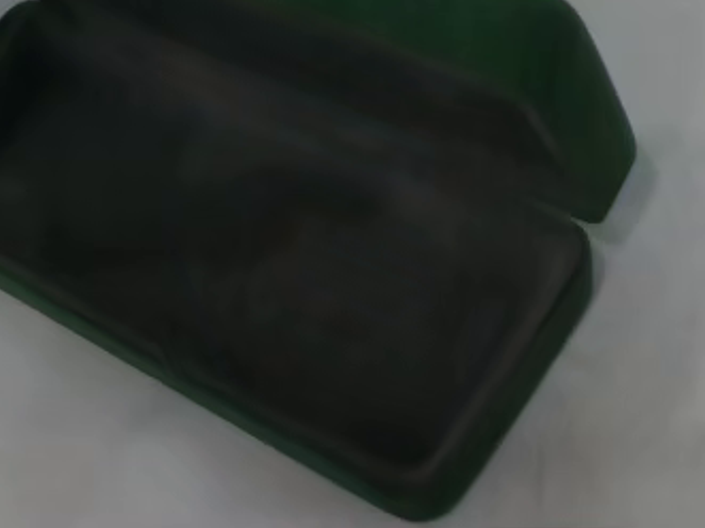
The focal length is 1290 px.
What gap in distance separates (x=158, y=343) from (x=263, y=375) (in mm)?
24

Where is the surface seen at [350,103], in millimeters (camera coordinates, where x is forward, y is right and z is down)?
(265, 0, -33)

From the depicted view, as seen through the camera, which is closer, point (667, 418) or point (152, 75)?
point (667, 418)

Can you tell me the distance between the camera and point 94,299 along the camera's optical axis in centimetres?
26.8

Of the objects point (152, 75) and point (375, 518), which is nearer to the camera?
point (375, 518)

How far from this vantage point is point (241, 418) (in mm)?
248

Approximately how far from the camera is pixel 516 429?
9.54 inches

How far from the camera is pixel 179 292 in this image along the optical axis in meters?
0.266

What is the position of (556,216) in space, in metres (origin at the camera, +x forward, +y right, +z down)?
(0.257, 0.040, -0.009)

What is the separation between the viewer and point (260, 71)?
0.275 metres

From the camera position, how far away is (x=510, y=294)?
0.251 metres

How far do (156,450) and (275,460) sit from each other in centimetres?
2.5

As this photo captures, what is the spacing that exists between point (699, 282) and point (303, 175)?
0.276 feet

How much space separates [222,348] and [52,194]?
0.059 m

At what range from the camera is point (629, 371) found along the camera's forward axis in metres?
0.244

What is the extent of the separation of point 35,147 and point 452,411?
11.9 cm

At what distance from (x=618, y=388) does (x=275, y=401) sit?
2.56 inches

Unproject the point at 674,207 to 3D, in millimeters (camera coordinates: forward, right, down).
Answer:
(261, 64, -11)

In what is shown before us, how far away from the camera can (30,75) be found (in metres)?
0.305

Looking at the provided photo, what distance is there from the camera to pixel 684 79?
0.277m
